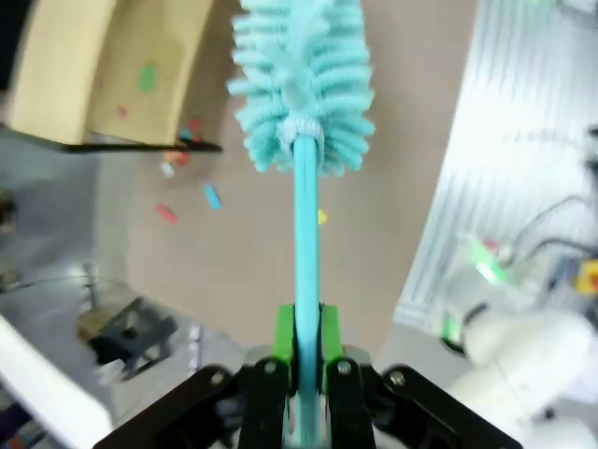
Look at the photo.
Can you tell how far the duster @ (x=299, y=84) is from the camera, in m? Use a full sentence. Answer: In this image, the depth of the duster @ (x=299, y=84) is roughly 0.133m.
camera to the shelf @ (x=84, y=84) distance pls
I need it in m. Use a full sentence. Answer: From the viewpoint of this photo, the shelf @ (x=84, y=84) is 0.280m away.
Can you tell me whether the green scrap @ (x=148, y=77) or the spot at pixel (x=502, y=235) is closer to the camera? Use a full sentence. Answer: Between the spot at pixel (x=502, y=235) and the green scrap @ (x=148, y=77), the nearer to the camera turns out to be the green scrap @ (x=148, y=77).
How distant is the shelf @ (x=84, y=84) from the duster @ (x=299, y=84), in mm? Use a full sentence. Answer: The duster @ (x=299, y=84) and the shelf @ (x=84, y=84) are 287mm apart.
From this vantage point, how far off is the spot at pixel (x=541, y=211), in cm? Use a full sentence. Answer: From the viewpoint of this photo, the spot at pixel (x=541, y=211) is 60.6cm away.
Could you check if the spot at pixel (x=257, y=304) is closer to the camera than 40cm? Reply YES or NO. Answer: NO
